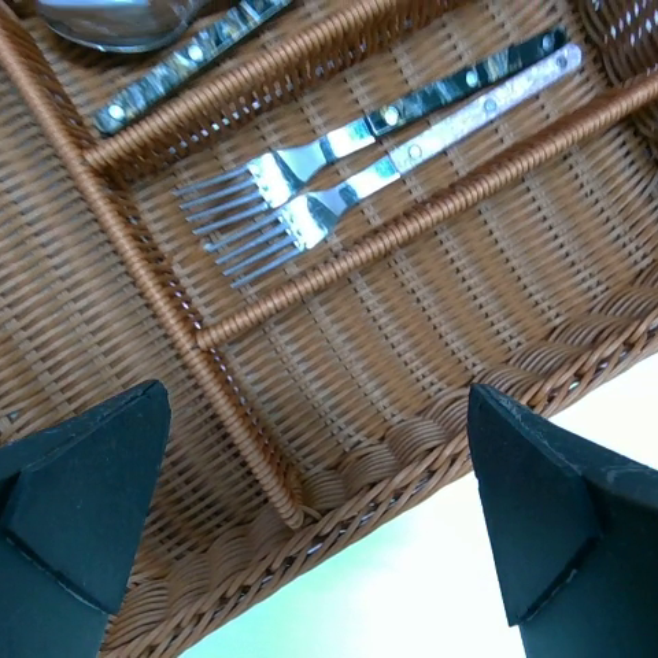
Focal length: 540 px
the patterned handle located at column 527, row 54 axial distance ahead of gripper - 0.200 m
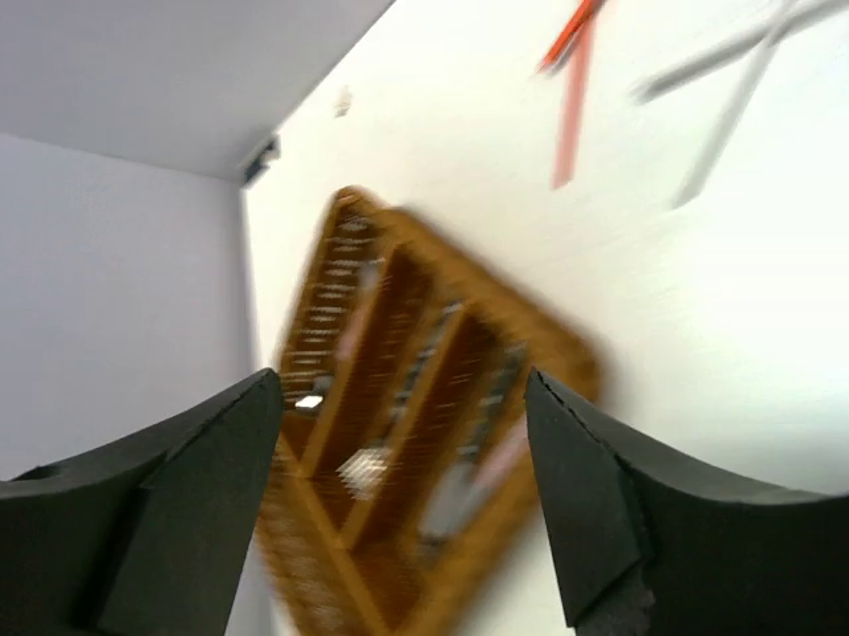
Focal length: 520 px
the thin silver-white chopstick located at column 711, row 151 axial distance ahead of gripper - 0.179 m
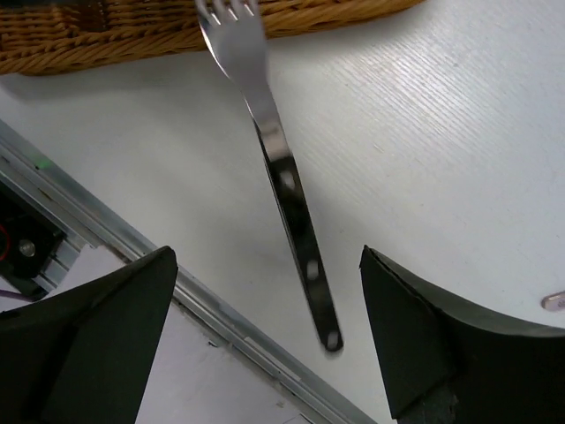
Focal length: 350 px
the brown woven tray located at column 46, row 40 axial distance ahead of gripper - 0.178 m
